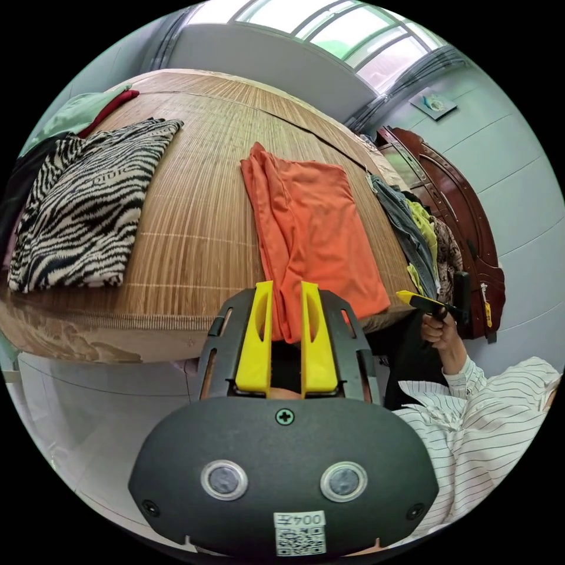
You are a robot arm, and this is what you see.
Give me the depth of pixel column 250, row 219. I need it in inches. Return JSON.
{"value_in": 9.9}
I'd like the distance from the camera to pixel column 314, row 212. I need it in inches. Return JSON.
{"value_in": 12.4}
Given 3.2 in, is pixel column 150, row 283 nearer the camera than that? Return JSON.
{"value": false}
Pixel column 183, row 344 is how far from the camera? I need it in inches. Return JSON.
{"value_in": 7.2}
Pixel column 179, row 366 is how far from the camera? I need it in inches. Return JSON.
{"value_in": 20.7}
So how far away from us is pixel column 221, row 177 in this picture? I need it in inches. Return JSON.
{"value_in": 9.7}
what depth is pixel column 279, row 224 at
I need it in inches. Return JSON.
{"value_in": 10.1}
